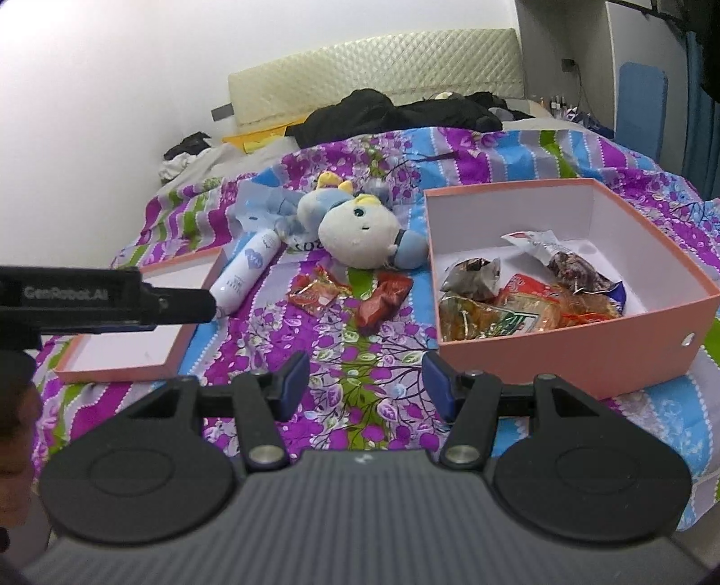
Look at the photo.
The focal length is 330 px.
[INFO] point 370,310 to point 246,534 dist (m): 0.407
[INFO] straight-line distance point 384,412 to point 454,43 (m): 2.031
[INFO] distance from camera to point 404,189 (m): 0.734
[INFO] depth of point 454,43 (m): 1.564
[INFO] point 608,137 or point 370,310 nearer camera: point 370,310
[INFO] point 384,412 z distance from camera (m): 0.309
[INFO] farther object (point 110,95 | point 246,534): point 110,95
